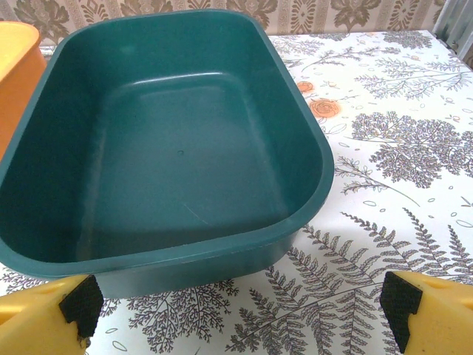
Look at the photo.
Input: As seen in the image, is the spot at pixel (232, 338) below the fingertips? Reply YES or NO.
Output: YES.
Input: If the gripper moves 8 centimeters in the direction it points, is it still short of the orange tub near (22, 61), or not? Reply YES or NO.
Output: YES.
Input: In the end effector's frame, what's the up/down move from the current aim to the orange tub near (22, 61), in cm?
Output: Up 6.0 centimeters.
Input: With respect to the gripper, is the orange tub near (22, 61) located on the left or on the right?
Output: Left.
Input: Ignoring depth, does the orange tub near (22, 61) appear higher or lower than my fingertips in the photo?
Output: Higher.
